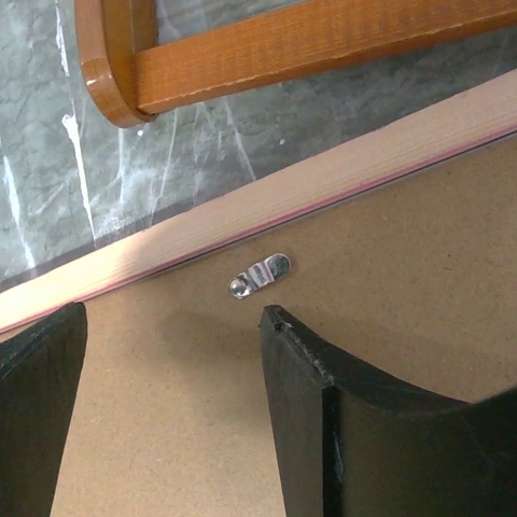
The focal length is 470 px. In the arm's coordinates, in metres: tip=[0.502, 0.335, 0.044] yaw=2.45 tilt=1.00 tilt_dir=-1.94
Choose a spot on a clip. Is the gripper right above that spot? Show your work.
Clip: pixel (259, 275)
Where the gripper would land: (200, 311)
Gap right in the image: about 0.023 m
Gap up in the image: about 0.014 m
Image right, in the arm's axes = (cos(yaw), sin(yaw)) = (cos(2.45), sin(2.45)) = (-0.770, 0.638)
Image up, in the arm's axes = (-sin(yaw), cos(yaw)) = (-0.638, -0.770)
Move = gap right * image right + gap up * image up = 0.023 * (-0.770, 0.638) + 0.014 * (-0.638, -0.770) = (-0.027, 0.004) m
Goal = tip + move = (0.502, 0.335) + (-0.027, 0.004) = (0.475, 0.339) m
Length of the move = sqrt((-0.027)^2 + 0.004^2) = 0.027 m
Lined up (within 0.02 m)? 0.027 >= 0.02, so no
